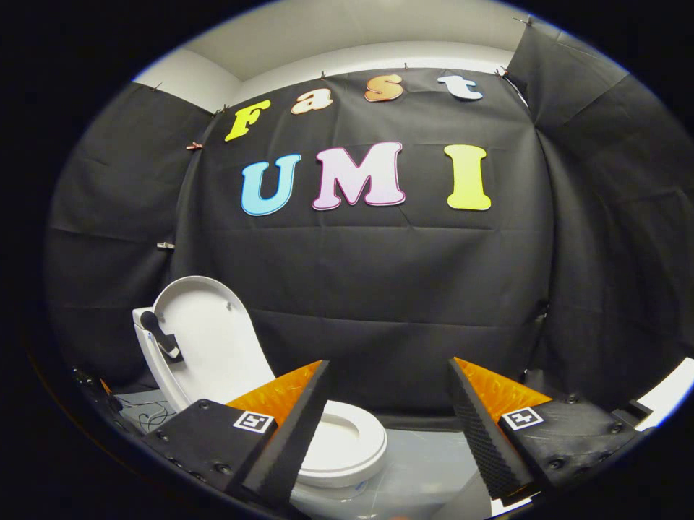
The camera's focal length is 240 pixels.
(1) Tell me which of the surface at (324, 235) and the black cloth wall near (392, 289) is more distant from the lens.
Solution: surface at (324, 235)
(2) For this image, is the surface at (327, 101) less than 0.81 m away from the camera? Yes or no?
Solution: No.
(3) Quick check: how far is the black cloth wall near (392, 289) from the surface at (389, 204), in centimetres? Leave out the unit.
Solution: 34.0
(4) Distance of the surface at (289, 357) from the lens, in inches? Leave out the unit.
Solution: 33.6
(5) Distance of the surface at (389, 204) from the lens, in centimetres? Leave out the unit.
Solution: 80.4
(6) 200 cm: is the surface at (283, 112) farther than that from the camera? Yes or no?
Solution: No.
